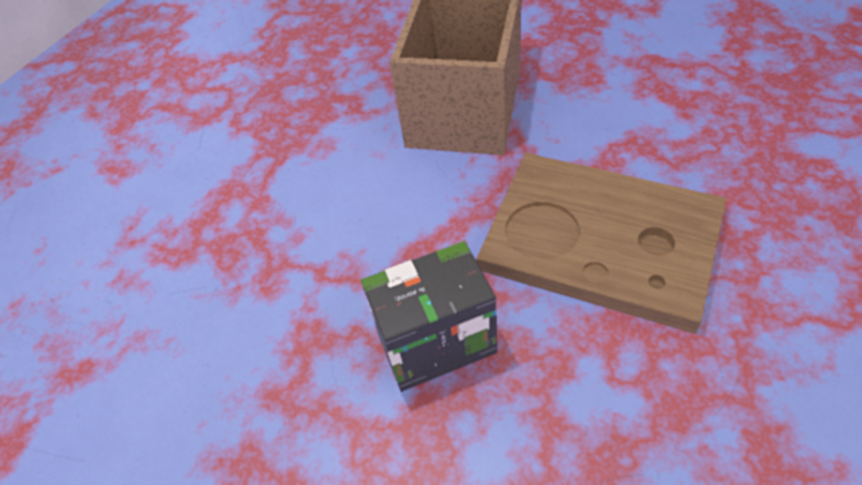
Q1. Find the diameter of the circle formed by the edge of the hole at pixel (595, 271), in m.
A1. about 0.016 m

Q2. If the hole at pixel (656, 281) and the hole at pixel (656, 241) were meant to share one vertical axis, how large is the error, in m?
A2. about 0.031 m

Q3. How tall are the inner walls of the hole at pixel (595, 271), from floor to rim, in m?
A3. about 0.003 m

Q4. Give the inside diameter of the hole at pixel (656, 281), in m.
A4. about 0.010 m

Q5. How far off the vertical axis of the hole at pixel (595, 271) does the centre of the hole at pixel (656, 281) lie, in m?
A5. about 0.036 m

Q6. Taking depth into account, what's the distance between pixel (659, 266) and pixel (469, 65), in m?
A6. about 0.178 m

